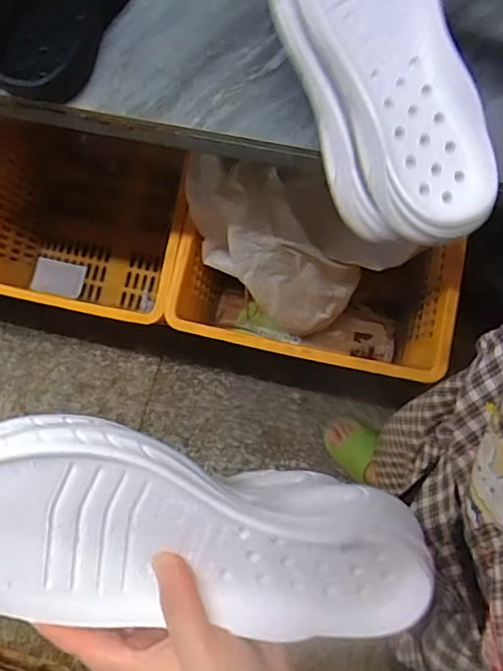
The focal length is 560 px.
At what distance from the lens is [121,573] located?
1.051ft

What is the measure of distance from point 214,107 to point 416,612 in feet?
1.46

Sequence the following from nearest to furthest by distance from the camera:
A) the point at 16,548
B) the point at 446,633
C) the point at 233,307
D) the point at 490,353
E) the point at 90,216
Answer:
the point at 16,548
the point at 490,353
the point at 446,633
the point at 233,307
the point at 90,216

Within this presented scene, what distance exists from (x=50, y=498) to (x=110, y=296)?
1.12 meters

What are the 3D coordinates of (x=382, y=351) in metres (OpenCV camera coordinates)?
(0.286, 0.032, 1.231)

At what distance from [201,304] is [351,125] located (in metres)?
0.77

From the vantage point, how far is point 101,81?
1.767ft

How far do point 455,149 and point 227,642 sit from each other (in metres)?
0.34

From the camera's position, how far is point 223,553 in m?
0.33

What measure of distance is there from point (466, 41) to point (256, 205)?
348 mm

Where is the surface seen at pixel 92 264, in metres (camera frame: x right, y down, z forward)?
(-0.395, -0.179, 1.366)

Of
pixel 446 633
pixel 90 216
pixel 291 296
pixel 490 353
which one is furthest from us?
pixel 90 216

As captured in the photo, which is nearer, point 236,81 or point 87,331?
point 236,81

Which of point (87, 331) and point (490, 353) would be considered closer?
point (490, 353)

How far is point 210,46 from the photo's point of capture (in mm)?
548

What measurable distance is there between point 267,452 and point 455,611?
35.83 inches

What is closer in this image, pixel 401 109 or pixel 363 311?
pixel 401 109

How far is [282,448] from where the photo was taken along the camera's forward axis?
138.8cm

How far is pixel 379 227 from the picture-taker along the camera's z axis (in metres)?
0.42

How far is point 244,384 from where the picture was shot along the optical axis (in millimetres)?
1418

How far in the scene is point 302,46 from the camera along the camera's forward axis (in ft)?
1.25

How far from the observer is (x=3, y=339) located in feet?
4.75

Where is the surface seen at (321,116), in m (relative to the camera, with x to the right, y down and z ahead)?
(0.053, -0.167, 0.410)
